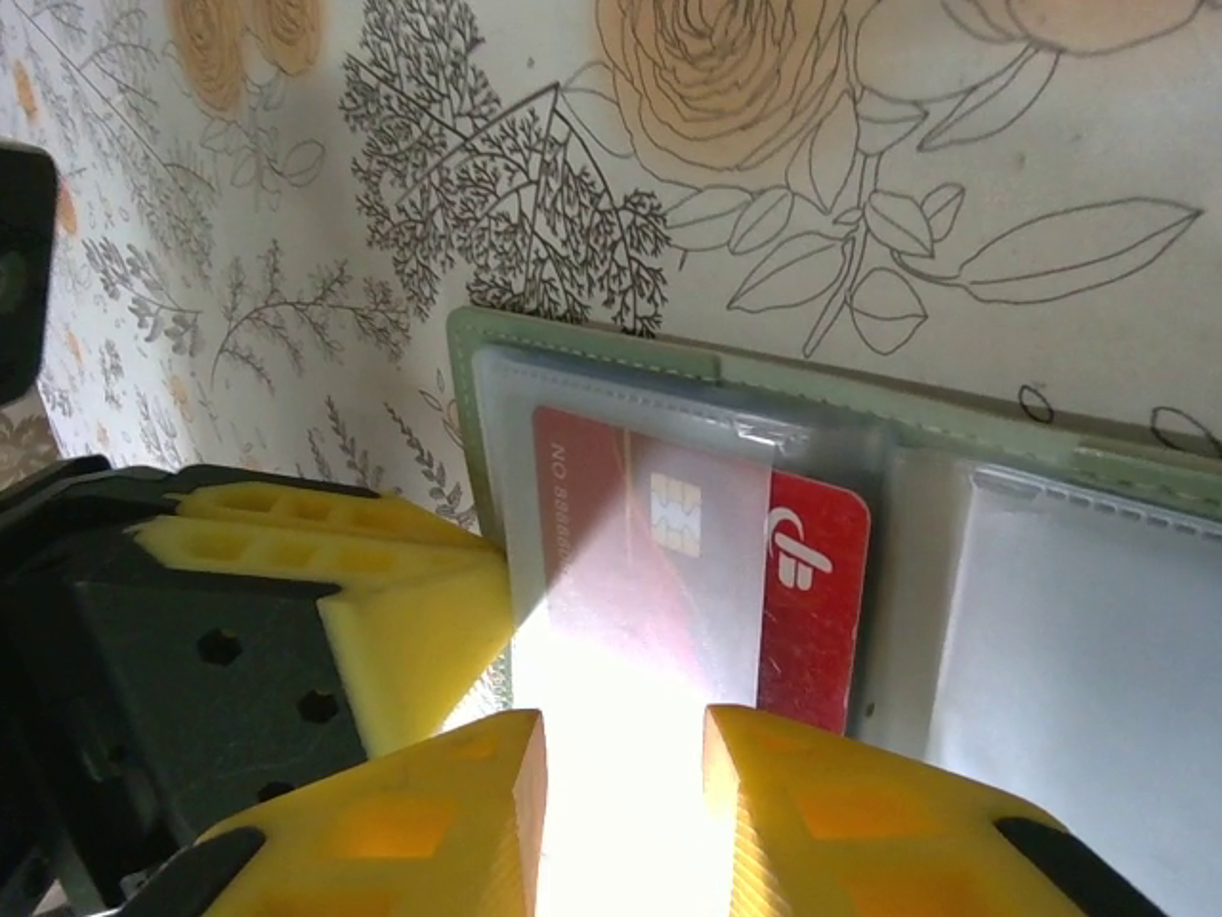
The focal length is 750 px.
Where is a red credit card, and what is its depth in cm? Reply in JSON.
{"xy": [816, 520], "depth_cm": 9.0}
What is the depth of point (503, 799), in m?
0.068
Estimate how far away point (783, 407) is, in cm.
9.4
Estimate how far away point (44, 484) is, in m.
0.147
